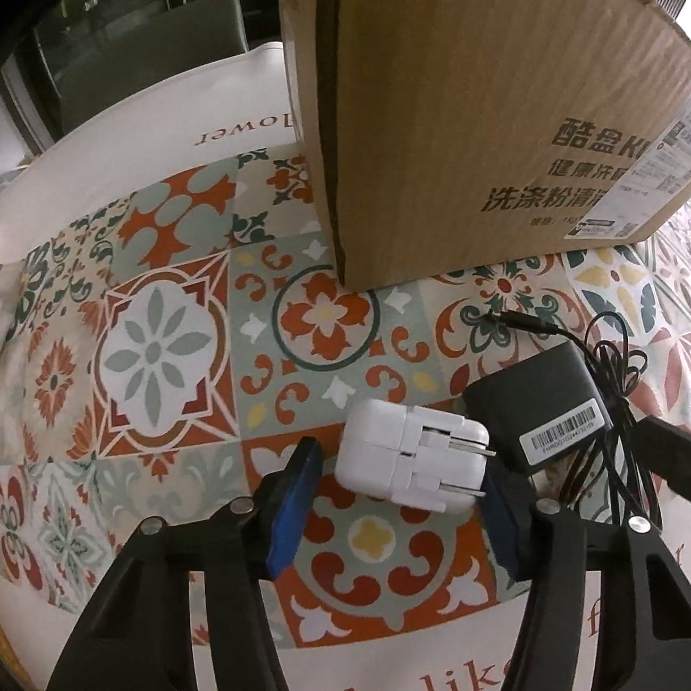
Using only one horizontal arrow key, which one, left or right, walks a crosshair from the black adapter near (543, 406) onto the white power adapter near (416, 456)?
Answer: left
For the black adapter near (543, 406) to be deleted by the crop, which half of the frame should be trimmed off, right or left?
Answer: right
